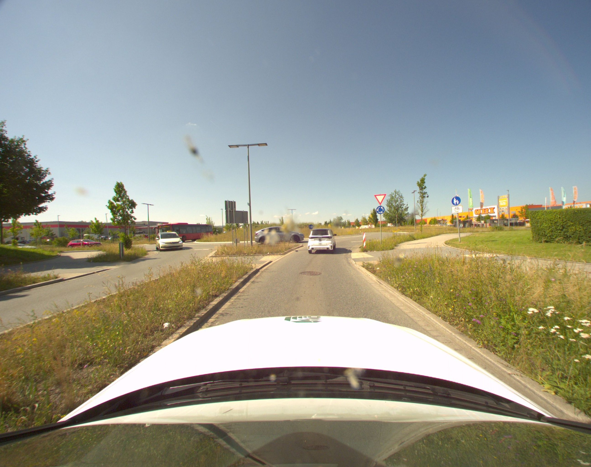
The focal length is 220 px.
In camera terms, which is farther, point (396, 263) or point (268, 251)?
point (268, 251)

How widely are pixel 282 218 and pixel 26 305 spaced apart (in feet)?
100.0

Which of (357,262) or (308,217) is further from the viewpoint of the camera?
(308,217)

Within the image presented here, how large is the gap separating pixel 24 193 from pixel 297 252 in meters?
16.5

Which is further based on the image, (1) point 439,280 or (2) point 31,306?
(2) point 31,306

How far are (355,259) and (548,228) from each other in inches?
390

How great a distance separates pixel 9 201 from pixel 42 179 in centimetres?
245

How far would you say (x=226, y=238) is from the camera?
98.2ft

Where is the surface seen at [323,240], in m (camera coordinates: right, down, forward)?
(1.42, 0.50, 12.92)

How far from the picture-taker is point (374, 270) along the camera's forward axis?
293 inches

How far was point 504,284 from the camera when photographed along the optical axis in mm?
3808

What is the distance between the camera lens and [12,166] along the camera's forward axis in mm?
12359

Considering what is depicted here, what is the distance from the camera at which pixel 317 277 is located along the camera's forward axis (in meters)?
7.03

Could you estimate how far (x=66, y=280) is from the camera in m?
8.53

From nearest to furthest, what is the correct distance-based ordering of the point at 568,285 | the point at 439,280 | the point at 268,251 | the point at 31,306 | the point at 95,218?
the point at 568,285
the point at 439,280
the point at 31,306
the point at 268,251
the point at 95,218

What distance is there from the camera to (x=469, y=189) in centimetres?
5222

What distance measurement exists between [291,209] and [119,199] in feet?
151

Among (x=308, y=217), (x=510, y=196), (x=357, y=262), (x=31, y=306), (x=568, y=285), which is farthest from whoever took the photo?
(x=510, y=196)

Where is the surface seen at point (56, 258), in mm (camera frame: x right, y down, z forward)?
(-16686, 1797, 15161)

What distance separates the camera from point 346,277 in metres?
6.87

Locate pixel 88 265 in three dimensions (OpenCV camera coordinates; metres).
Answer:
(-11.56, 1.79, 12.08)

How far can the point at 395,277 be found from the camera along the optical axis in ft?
17.9

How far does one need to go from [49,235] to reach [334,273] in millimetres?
94582
